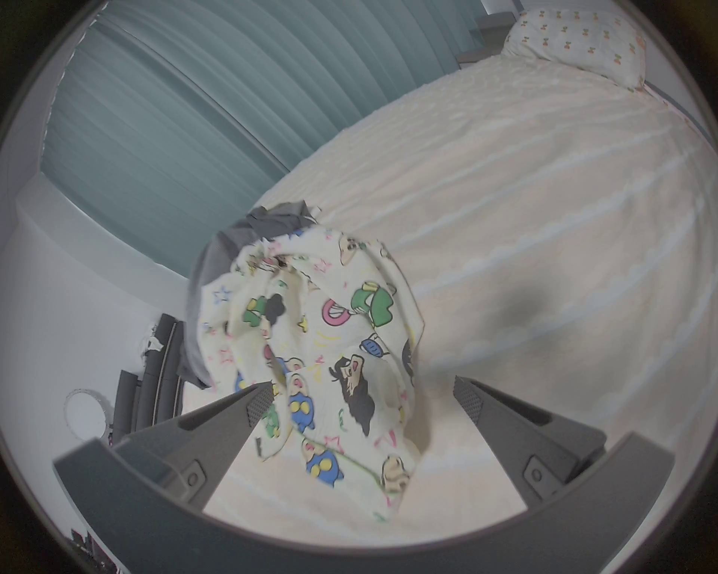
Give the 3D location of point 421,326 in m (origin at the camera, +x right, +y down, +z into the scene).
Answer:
(0.057, 0.035, 0.169)

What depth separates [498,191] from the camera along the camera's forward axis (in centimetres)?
17.7

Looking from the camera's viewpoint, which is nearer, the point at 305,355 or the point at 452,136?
the point at 305,355

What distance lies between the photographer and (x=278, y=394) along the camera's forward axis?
0.183m

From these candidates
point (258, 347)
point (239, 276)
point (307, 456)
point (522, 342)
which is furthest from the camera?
point (239, 276)

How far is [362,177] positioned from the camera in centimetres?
36.3

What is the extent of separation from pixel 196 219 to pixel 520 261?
6.163ft

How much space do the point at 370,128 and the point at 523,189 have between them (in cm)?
55.6

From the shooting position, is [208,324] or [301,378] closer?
[301,378]

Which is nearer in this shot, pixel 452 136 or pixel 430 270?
pixel 430 270

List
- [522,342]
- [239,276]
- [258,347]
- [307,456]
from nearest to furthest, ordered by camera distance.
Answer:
[522,342]
[307,456]
[258,347]
[239,276]

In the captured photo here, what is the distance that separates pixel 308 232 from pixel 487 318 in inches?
8.69

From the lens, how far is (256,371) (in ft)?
0.627

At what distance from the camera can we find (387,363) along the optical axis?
13.9 centimetres

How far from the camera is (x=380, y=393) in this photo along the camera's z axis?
0.392 ft

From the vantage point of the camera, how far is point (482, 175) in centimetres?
19.9

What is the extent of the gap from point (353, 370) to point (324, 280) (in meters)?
0.109

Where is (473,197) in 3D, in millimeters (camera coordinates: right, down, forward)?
(135, -105, 194)

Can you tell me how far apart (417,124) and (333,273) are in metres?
0.432

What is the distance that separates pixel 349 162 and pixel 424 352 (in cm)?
48.5

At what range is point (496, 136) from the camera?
0.209 m

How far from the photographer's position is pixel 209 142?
0.820 m

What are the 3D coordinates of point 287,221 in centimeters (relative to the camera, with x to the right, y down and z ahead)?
(-13.1, -12.1, 33.5)
